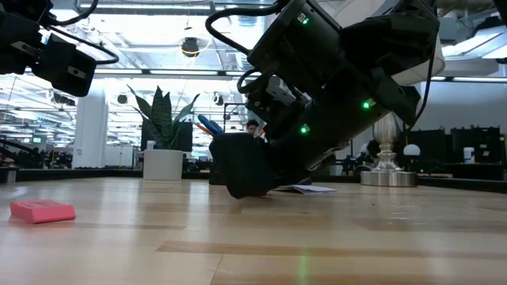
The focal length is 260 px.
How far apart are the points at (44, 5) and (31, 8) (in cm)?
1.6
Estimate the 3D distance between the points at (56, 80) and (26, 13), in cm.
8.8
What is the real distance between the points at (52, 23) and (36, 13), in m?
0.023
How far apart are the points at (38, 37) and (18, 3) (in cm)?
4.0
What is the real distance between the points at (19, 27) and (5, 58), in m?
0.091
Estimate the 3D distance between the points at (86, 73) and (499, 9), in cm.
58.3
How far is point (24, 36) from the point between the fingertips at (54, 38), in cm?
2.3
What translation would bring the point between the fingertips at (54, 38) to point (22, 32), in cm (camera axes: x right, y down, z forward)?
-1.7, 0.1, -1.9
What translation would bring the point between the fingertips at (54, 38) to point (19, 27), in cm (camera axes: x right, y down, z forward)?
-2.1, -0.4, -1.7
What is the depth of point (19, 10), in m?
0.316
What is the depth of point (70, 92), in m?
0.362
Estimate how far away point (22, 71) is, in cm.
32.4
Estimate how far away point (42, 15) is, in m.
0.335
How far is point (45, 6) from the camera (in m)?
0.335
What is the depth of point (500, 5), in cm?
34.8
